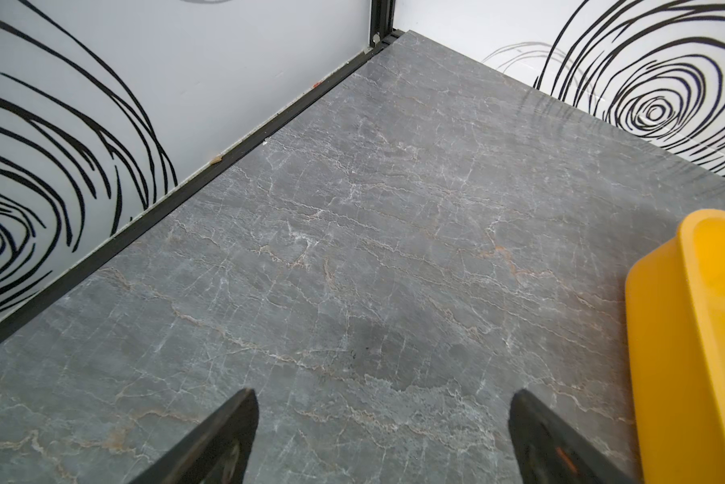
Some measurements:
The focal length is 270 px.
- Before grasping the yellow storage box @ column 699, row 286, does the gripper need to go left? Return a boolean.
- false
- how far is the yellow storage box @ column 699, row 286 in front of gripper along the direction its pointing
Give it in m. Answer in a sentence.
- The forward offset of the yellow storage box @ column 699, row 286 from the gripper's fingertips along the gripper's pointing direction is 0.08 m.
